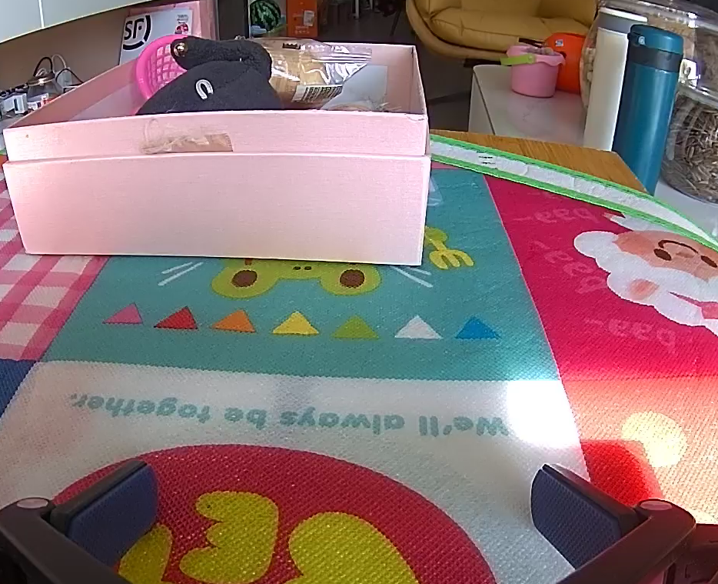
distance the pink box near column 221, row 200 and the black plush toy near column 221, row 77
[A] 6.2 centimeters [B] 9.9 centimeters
[A]
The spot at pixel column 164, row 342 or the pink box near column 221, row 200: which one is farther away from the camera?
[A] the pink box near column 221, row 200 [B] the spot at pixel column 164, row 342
[A]
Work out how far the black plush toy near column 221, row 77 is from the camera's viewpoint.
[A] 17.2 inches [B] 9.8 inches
[B]
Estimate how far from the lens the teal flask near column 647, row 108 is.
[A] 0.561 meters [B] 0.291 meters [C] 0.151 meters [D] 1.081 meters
[A]
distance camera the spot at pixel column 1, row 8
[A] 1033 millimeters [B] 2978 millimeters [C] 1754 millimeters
[A]
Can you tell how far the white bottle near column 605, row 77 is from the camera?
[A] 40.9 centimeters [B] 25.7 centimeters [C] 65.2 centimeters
[C]
